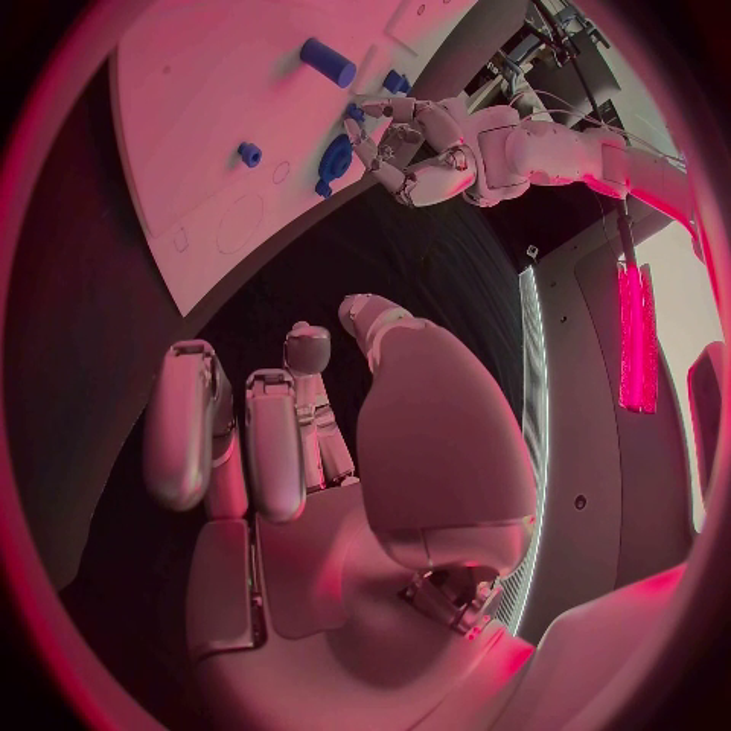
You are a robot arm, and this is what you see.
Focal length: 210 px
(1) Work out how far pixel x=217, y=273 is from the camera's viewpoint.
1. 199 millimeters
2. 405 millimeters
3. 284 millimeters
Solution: 1
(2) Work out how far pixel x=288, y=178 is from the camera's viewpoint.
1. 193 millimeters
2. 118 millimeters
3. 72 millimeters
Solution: 1
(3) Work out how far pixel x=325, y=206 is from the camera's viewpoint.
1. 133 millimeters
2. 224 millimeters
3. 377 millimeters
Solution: 3
